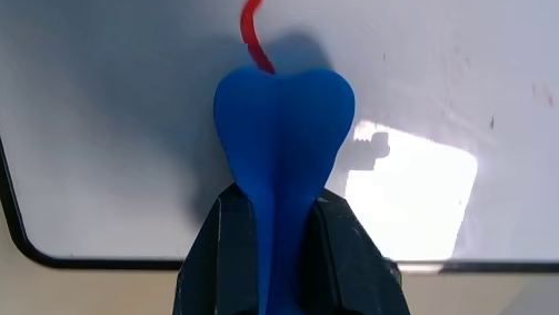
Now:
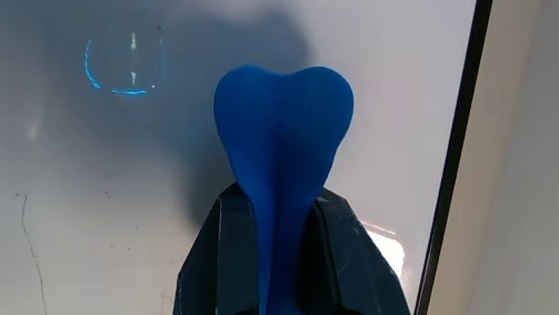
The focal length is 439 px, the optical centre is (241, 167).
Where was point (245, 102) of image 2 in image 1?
moved
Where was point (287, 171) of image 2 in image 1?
moved
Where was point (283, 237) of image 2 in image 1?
moved
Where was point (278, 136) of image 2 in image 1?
moved
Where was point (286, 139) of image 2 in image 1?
moved
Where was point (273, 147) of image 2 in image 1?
moved
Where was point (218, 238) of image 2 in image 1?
on the gripper
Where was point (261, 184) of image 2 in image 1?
moved
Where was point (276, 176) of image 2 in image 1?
moved
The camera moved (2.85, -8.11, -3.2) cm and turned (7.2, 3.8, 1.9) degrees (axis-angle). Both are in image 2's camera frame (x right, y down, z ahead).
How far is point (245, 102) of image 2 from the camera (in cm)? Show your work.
Same point in image 1: it moved, so can't triangulate
Depth by eye ≈ 10.6 cm
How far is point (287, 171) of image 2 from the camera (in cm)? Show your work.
Same point in image 1: it moved, so can't triangulate
Depth by eye ≈ 10.8 cm
